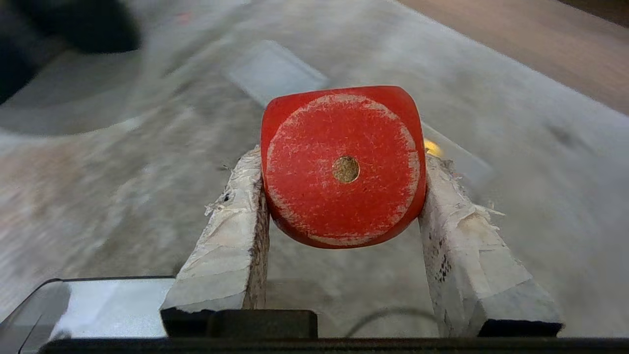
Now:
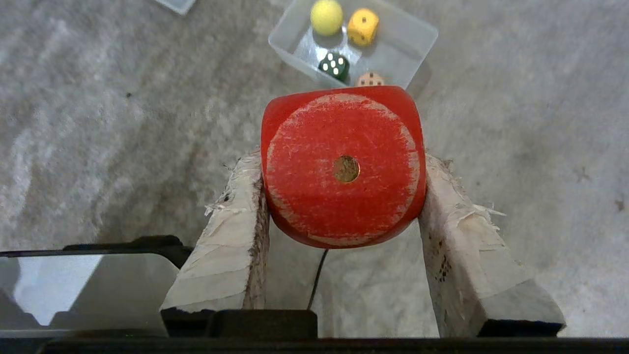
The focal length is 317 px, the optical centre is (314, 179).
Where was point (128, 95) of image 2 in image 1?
[220, 169]
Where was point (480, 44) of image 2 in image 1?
[526, 184]
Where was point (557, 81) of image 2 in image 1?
[600, 228]
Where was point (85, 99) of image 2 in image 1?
[187, 165]
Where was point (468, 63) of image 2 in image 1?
[514, 197]
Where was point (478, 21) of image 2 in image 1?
[524, 165]
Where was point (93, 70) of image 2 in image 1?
[200, 145]
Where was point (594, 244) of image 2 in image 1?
out of view
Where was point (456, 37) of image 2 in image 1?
[504, 174]
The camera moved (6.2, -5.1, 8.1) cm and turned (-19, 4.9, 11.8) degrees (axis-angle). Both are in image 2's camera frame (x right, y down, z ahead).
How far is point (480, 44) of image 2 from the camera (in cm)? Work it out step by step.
In image 1: (526, 184)
Lens distortion: small
Corrected for the turn = (526, 184) rotated by (19, -4.9, -11.8) degrees = (488, 36)
Shift in x = 488 − 480 = 8 px, too small to triangulate
Estimated depth ≈ 63.2 cm
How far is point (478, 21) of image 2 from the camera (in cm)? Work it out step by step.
In image 1: (524, 165)
Lens distortion: small
Corrected for the turn = (524, 165) rotated by (19, -4.9, -11.8) degrees = (486, 15)
Shift in x = 486 − 478 = 8 px, too small to triangulate
Estimated depth ≈ 63.8 cm
